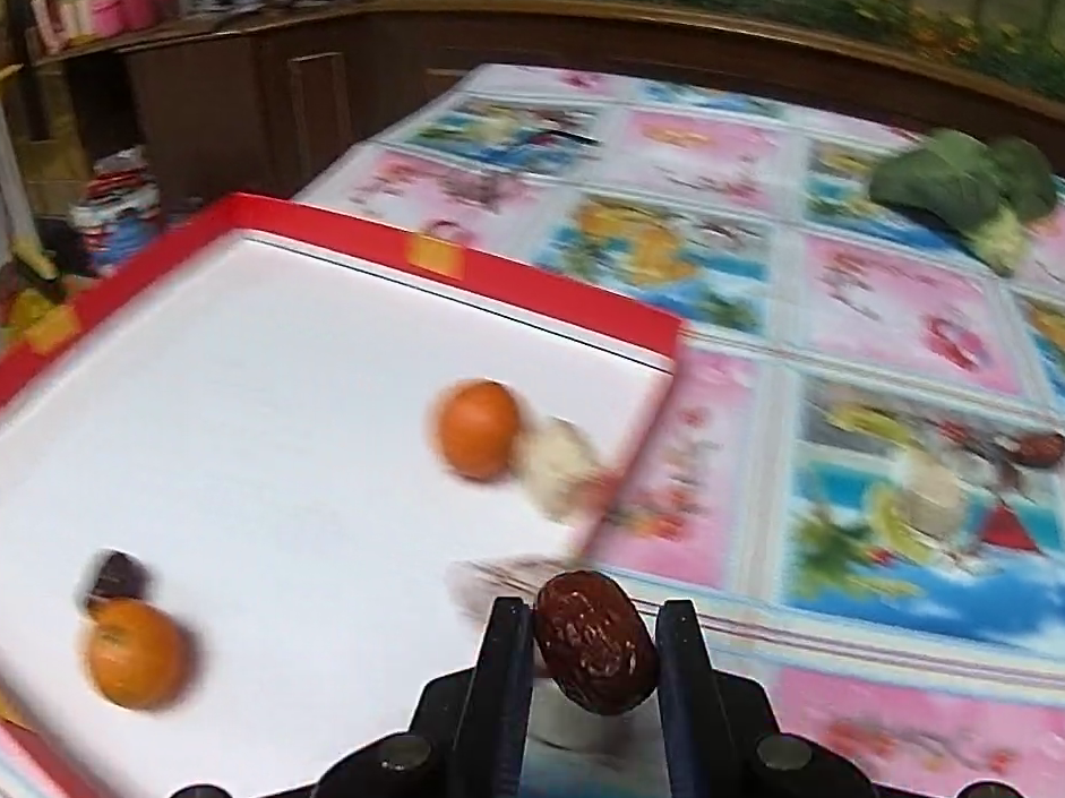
> Which direction in the image, down or up, should the wrinkly date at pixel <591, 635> be moved toward the orange at pixel <478, 415>?
Up.
> When the wrinkly date is moved over to the orange at pixel <478, 415>, does it end up farther from the camera or closer to it?
Farther.
> Is a finger opening of 1.4 cm too small for the orange at pixel <478, 415>? (Y/N)
Y.
